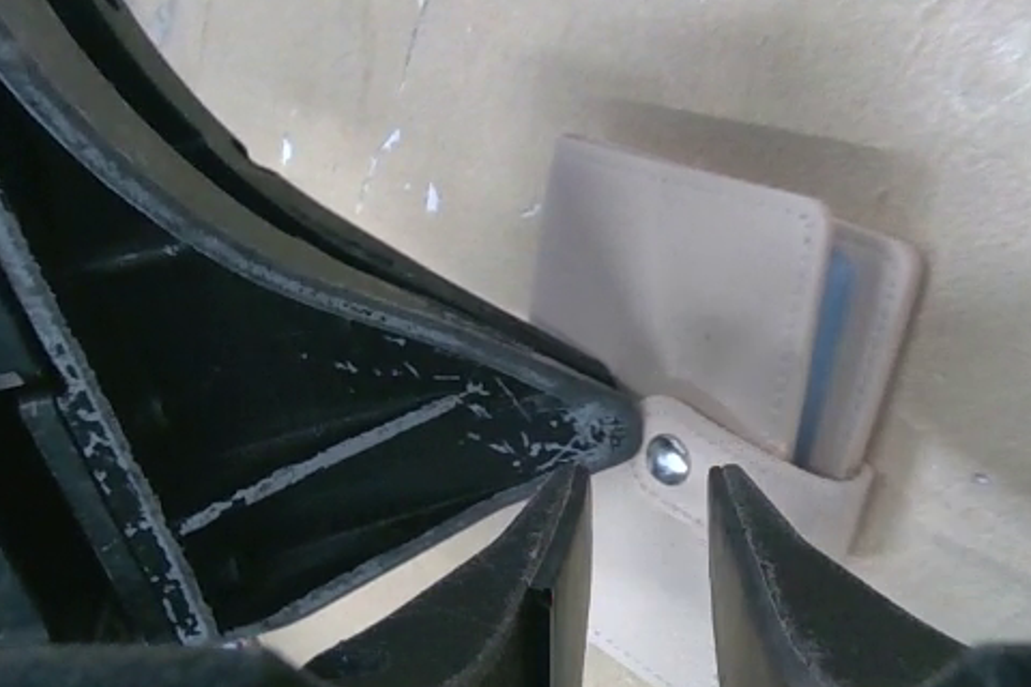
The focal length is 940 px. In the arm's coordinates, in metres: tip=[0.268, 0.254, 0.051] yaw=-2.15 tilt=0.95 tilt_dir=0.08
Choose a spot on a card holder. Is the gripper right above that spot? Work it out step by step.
Card holder: at (731, 297)
Going straight down, the gripper lands at: (752, 446)
Gap right in the image ≈ -0.006 m
Gap up in the image ≈ 0.027 m
Image right, in the arm's axes = (cos(yaw), sin(yaw)) = (cos(-2.15), sin(-2.15)) = (-0.547, -0.837)
Image up, in the arm's axes = (-sin(yaw), cos(yaw)) = (0.837, -0.547)
Move = gap right × image right + gap up × image up = -0.006 × (-0.547, -0.837) + 0.027 × (0.837, -0.547) = (0.026, -0.010) m
New position = tip + move = (0.268, 0.254) + (0.026, -0.010) = (0.294, 0.244) m
Length of the move = √(0.026² + (-0.010)²) = 0.028 m
Lined up (within 0.02 m)? 0.028 ≥ 0.02, so no
